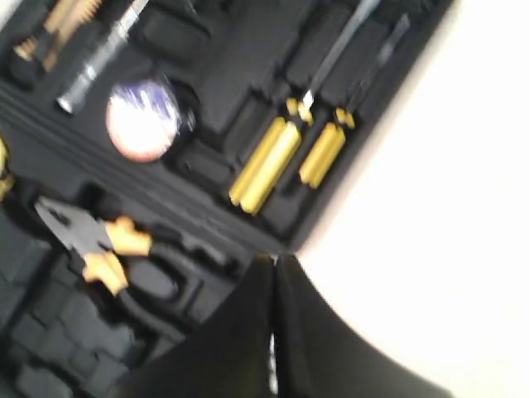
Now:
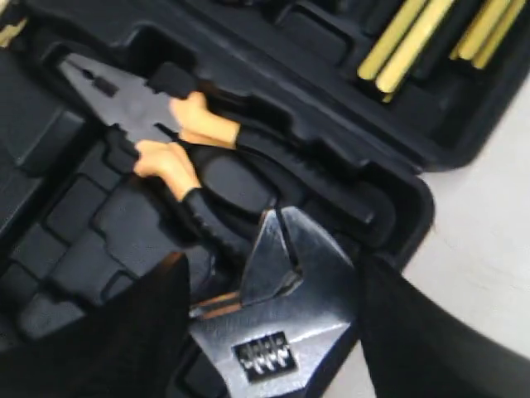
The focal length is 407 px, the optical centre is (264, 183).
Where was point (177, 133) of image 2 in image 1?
[111, 248]
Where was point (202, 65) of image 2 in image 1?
[125, 203]
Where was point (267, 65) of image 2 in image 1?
[166, 200]
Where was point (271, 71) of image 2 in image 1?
[168, 204]
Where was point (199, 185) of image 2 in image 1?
[126, 284]
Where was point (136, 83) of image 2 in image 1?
[83, 215]
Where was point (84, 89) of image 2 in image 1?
[50, 222]
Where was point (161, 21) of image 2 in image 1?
[95, 176]
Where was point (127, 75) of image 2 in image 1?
[77, 211]
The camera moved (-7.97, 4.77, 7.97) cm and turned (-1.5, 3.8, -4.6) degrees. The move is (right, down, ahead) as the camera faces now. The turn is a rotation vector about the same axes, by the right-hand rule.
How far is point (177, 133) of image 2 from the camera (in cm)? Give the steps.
In image 1: (111, 248)
Lens distortion: small
Without the rotation = (111, 248) rotated by (1.5, -3.8, 4.6) degrees = (76, 225)
Shift in x = 76 - 177 = -101 px
Pixels from centre = 76 - 264 = -188 px
Depth = (focal length * move right - pixels from centre * move ahead) / shift = (407 * (-7.97) - (-188) * 7.97) / (-101) = (-3243.79 - (-1498.36)) / (-101) = -1745.43 / (-101) = 17.3 cm
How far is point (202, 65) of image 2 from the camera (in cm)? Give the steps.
In image 1: (125, 203)
Lens distortion: small
Without the rotation = (125, 203) rotated by (1.5, -3.8, 4.6) degrees = (93, 180)
Shift in y = 180 - 65 = 115 px
Pixels from centre = 180 - 183 = -3 px
Depth = (focal length * move down - pixels from centre * move ahead) / shift = (407 * 4.77 - (-3) * 7.97) / 115 = (1941.39 - (-23.91)) / 115 = 1965.3 / 115 = 17.1 cm
